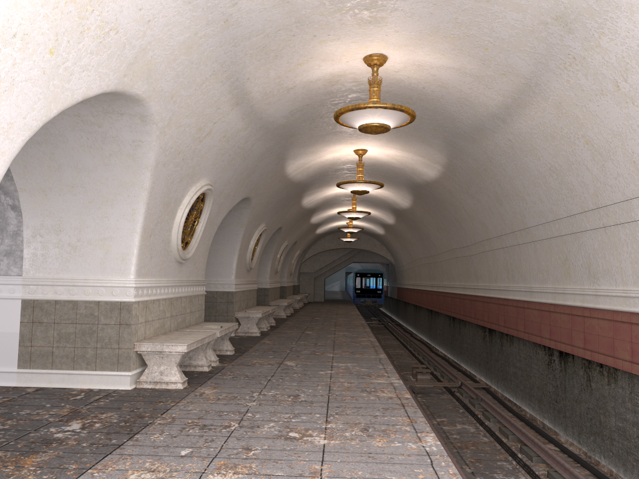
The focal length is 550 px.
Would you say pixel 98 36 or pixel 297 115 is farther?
pixel 297 115

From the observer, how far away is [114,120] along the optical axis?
17.8 ft

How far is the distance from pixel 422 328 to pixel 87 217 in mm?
17760

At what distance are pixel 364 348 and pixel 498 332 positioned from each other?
3205mm

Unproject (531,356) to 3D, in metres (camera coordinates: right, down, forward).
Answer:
(3.70, 2.04, 9.66)

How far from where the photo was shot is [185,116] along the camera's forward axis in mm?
5963

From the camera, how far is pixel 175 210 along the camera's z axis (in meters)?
7.23

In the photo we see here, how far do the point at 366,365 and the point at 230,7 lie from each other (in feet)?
17.7

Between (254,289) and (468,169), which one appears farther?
(254,289)

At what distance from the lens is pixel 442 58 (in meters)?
6.60

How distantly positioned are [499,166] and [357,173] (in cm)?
349

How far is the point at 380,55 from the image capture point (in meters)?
6.71

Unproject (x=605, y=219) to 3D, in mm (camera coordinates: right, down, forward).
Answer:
(3376, -239, 6530)

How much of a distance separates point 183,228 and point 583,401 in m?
6.02

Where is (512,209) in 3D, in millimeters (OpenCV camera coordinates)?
(3297, -508, 9477)

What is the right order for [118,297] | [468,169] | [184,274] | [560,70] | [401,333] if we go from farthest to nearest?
1. [401,333]
2. [468,169]
3. [184,274]
4. [118,297]
5. [560,70]

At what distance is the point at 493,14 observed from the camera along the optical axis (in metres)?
5.33

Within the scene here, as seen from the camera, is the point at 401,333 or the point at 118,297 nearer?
the point at 118,297

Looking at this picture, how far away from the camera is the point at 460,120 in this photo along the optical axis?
827cm

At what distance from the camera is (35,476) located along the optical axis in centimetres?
344

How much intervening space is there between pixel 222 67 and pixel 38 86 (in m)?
2.35

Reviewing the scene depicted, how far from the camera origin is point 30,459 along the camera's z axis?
376cm

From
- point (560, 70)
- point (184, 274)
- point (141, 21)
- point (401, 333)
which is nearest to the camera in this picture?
point (141, 21)
